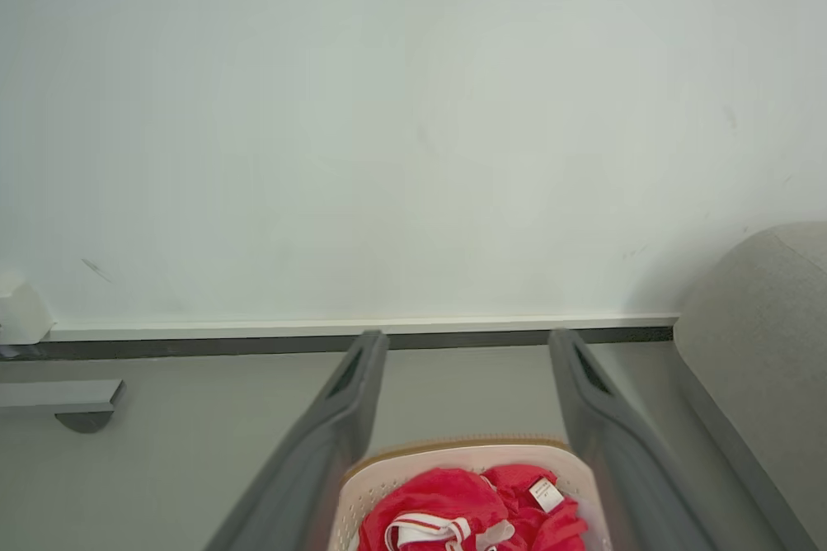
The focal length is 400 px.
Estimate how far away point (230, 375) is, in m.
0.66
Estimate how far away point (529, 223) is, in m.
0.62
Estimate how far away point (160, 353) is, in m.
0.67
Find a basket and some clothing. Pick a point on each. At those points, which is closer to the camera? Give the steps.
Basket: at (378, 474), depth ≈ 42.4 cm
Clothing: at (462, 529), depth ≈ 36.7 cm
Compare the depths: 36.7 < 42.4
Answer: clothing
